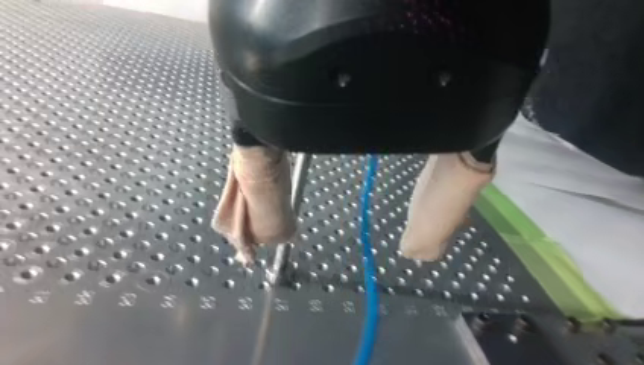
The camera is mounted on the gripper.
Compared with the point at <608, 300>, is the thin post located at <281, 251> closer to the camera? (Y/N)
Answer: Y
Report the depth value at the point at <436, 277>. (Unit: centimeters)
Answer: approx. 31.8 cm
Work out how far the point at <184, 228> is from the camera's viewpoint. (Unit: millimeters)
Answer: approx. 301 mm
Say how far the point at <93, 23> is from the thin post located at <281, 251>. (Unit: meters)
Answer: approx. 0.557 m
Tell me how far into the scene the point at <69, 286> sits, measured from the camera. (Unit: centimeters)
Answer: approx. 23.6 cm
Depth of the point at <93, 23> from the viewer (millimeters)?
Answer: approx. 650 mm
